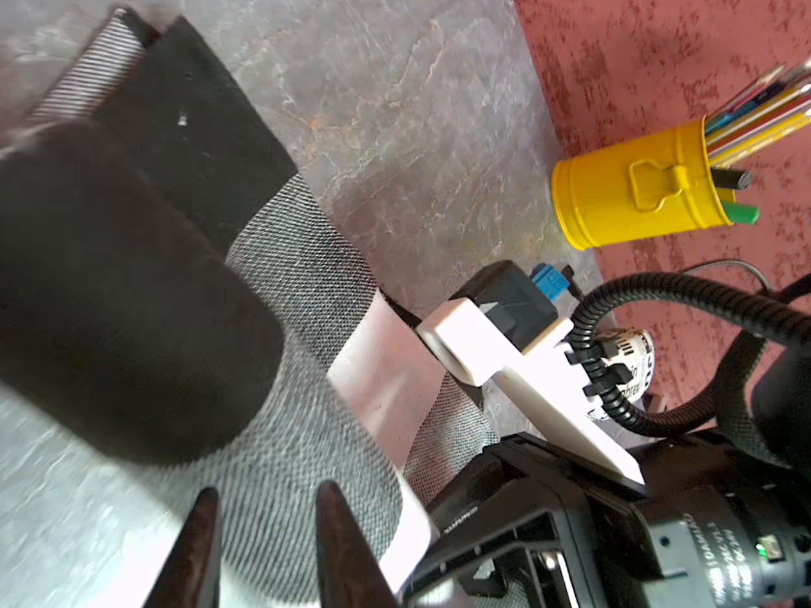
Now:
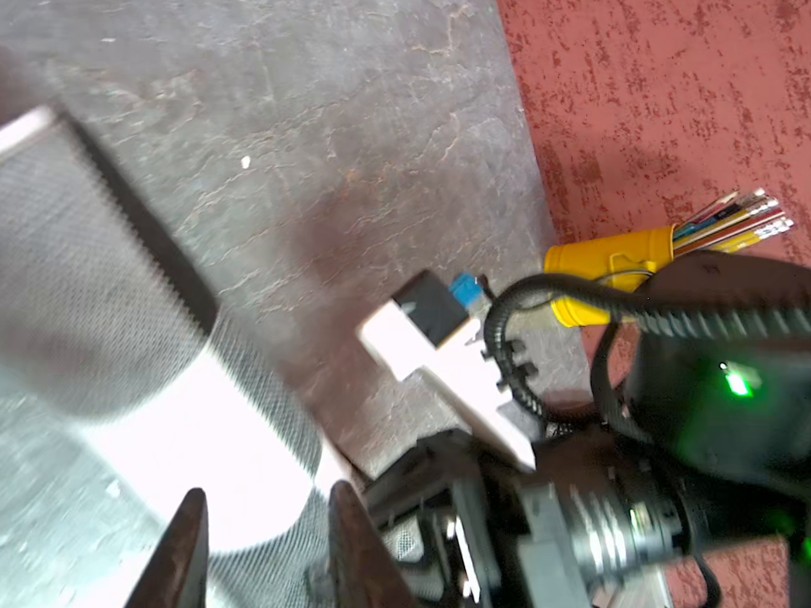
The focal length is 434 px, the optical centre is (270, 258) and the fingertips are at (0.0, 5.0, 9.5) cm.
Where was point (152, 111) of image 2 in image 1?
[10, 86]
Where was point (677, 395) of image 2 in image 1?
out of view
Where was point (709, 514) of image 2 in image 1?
out of view
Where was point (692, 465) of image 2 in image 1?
out of view
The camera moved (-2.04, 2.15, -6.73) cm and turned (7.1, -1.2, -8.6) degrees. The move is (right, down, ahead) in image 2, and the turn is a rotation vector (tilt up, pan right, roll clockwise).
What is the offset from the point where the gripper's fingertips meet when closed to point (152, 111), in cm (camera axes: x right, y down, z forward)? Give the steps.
Same point in image 1: (10, 86)
Lens distortion: small
With the camera's turn undone = (10, 86) rotated by (-7.1, 1.2, 8.6) degrees = (56, 113)
Parallax in x = 56 − 152 = -96 px
Pixels from centre = 56 − 270 = -214 px
Depth = (focal length × move right − pixels from centre × move ahead) / parallax = (434 × (-2.04) − (-214) × (-6.73)) / (-96) = (-885.36 − 1440.22) / (-96) = -2325.58 / (-96) = 24.2 cm
Right of the camera ≈ -6.6 cm
Down from the camera ≈ -7.7 cm
From the fingertips = (right, down, depth) − fingertips = (-6.6, -7.7, 24.2) − (0.0, 5.0, 9.5) = (-6.6, -12.7, 14.7) cm
Would the fingertips close on that exact spot? no
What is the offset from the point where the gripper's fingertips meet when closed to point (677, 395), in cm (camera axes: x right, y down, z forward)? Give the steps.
Same point in image 1: out of view, so can't triangulate
Estimated depth ≈ 17.0 cm
Right of the camera ≈ 16.0 cm
Down from the camera ≈ 5.0 cm
From the fingertips = (right, down, depth) − fingertips = (16.0, 5.0, 17.0) − (0.0, 5.0, 9.5) = (16.0, 0.0, 7.5) cm
Would the fingertips close on that exact spot? no
